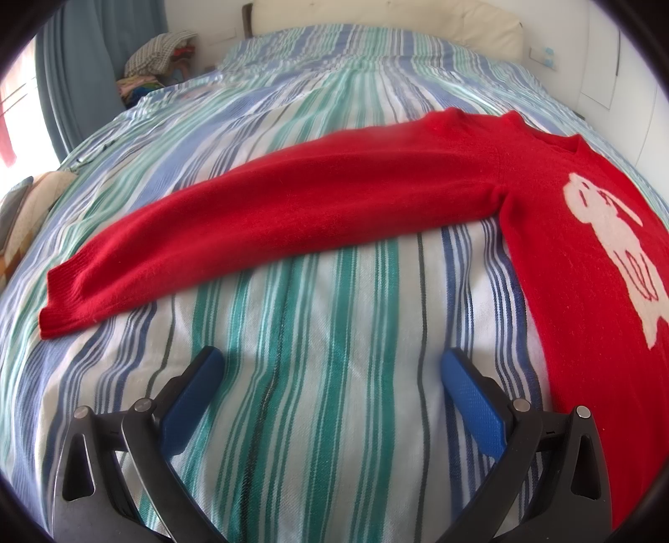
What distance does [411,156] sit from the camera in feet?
0.477

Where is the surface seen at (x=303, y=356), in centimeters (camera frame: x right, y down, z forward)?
(-0.9, 2.8, 8.6)

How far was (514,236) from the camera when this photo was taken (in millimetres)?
114

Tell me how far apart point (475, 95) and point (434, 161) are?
379mm

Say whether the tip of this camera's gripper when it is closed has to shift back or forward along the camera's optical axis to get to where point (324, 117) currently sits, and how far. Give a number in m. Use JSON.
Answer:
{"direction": "forward", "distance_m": 0.089}

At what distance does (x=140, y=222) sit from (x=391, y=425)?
0.161 metres

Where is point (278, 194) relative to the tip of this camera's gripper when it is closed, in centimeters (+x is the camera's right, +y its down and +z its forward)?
(-2.8, -7.9, 0.1)

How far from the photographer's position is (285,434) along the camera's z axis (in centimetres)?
7.0

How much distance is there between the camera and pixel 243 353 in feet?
0.286

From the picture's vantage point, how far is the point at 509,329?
87 millimetres

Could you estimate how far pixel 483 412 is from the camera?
0.053 m

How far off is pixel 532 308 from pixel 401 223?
7.8 centimetres

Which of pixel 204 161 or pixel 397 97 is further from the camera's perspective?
pixel 397 97

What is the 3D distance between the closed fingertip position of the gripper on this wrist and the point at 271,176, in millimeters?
96

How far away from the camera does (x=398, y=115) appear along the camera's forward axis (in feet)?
0.737

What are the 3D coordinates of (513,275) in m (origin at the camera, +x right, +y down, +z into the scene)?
(0.090, 0.000, 0.103)

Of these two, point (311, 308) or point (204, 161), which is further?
point (204, 161)

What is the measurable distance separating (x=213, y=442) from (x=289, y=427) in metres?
0.028

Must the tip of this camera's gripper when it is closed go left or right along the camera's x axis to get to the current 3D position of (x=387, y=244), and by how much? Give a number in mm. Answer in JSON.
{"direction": "right", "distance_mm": 27}

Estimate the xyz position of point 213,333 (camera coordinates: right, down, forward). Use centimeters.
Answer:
(-4.6, 2.2, 9.2)

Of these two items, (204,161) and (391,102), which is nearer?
(204,161)

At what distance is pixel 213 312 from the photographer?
98 millimetres

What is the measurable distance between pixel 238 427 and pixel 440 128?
247 millimetres

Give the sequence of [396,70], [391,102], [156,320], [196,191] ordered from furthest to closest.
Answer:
1. [396,70]
2. [391,102]
3. [196,191]
4. [156,320]

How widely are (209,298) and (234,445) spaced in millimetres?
62

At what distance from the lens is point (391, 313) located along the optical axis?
9.5 cm

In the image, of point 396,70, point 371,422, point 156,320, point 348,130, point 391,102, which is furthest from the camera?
point 396,70
